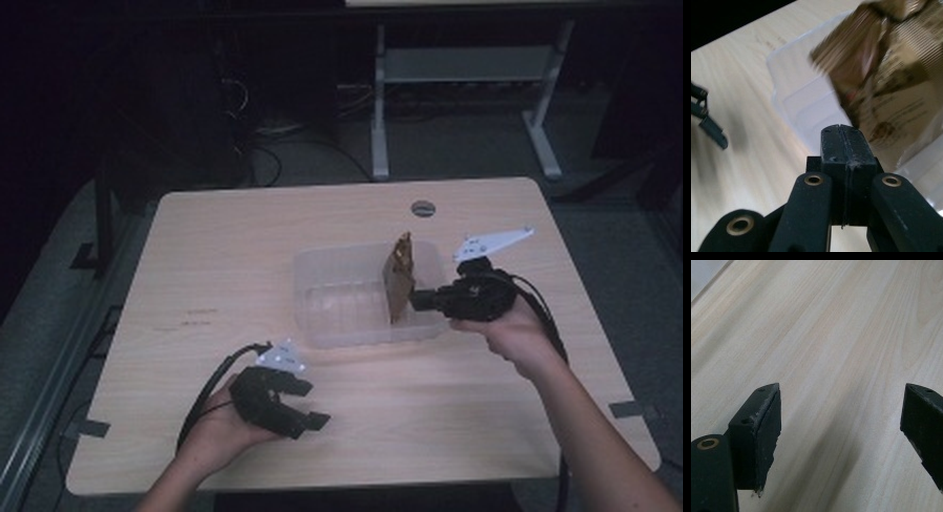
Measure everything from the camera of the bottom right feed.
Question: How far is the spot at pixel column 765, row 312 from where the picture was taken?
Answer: approx. 15.2 cm

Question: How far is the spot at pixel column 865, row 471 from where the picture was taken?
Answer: approx. 12.7 cm

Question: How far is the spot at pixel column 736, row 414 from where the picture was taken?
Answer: approx. 6.9 cm

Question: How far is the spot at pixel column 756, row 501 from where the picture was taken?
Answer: approx. 11.3 cm

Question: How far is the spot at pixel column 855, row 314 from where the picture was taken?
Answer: approx. 16.3 cm

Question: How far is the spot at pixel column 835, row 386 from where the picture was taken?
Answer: approx. 14.1 cm

